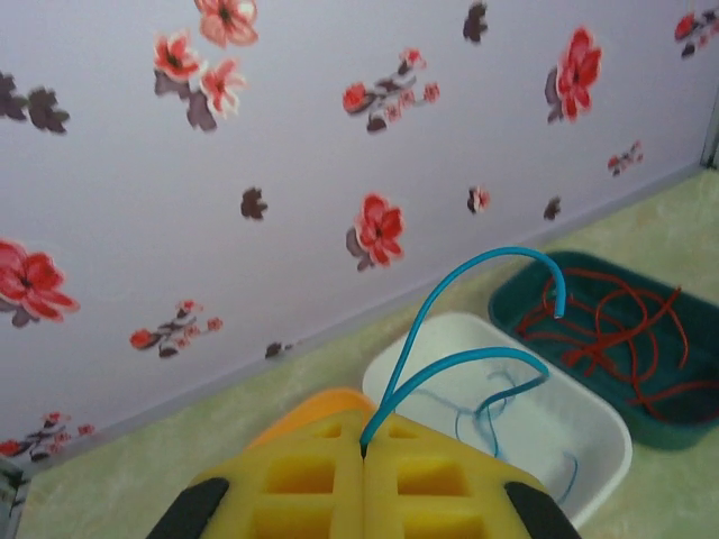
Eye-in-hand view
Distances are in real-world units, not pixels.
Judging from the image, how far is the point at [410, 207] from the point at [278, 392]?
It's about 0.307 m.
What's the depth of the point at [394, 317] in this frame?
I'd estimate 0.635 m.
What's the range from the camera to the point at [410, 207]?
Somewhere near 0.607 m.
